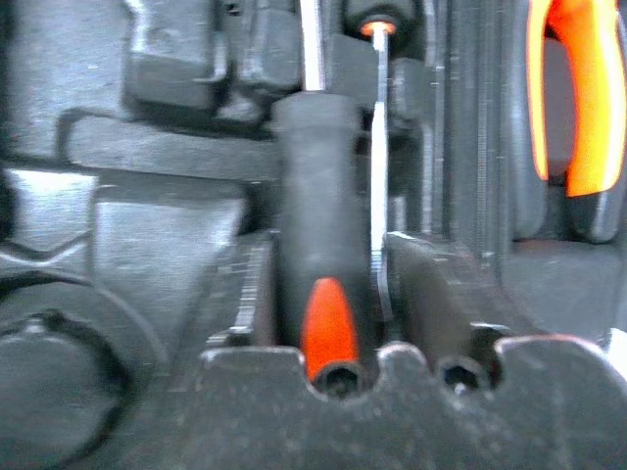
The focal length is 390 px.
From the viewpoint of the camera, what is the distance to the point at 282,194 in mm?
91

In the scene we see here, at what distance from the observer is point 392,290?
0.309ft

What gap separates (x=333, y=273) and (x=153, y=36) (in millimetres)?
68

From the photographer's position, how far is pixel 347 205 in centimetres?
8.9

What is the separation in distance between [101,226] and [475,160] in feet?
0.327

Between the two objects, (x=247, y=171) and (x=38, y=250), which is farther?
(x=247, y=171)

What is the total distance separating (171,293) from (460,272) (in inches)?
2.38

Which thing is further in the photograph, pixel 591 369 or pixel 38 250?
pixel 38 250

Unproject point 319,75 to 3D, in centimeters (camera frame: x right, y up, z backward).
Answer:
(0.3, 4.1, -10.1)

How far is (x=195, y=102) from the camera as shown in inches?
3.72

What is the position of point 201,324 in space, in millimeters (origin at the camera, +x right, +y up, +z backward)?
(-17, -14, -60)

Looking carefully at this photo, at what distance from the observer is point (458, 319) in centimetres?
6.2

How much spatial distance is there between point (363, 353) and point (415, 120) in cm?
6.7

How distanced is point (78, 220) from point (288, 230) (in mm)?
47

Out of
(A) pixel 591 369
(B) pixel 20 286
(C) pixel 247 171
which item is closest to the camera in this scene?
(A) pixel 591 369

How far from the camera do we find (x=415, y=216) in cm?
10.9

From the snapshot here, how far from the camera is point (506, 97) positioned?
0.376 feet

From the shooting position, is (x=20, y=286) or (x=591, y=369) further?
(x=20, y=286)

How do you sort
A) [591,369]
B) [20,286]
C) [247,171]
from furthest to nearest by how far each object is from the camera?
[247,171], [20,286], [591,369]

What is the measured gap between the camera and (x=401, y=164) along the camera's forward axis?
115 mm

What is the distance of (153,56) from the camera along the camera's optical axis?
8.9 cm

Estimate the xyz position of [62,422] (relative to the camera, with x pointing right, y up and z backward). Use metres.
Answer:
(-0.048, -0.037, -0.075)

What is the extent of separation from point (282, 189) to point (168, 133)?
0.038 meters
